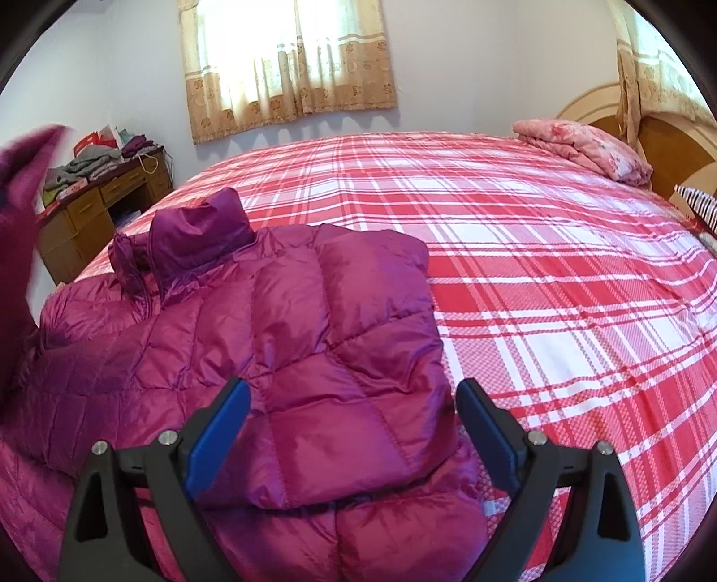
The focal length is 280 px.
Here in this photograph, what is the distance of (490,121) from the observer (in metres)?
1.474

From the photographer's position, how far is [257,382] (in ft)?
0.391

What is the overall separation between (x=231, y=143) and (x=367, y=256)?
202.7cm

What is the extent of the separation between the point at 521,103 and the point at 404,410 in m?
2.320

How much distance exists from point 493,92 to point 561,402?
2.180 m

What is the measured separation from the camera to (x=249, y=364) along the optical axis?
12.7cm

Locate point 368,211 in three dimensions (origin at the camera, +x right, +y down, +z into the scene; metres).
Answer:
(0.022, -0.109, 0.308)

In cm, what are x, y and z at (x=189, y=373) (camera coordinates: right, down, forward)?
(-8.7, 3.7, 12.7)

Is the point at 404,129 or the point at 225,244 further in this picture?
the point at 404,129

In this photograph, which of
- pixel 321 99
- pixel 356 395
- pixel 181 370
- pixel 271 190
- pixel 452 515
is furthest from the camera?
pixel 321 99

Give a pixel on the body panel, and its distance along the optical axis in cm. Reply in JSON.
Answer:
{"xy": [322, 340], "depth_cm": 12.5}

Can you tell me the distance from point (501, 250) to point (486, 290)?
6.9 cm

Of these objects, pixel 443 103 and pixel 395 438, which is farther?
pixel 443 103

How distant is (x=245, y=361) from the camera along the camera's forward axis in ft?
0.419

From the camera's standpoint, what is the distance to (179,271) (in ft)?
0.665

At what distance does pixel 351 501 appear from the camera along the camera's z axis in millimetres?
87

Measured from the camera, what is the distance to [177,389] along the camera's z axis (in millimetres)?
120

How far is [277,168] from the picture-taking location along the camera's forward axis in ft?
1.935
